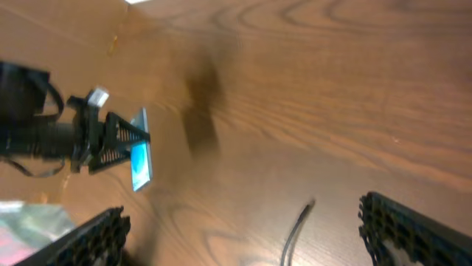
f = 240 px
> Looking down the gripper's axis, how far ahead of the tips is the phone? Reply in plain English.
Approximately 0.28 m.
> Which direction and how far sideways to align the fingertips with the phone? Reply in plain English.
0.16 m to the left, approximately.
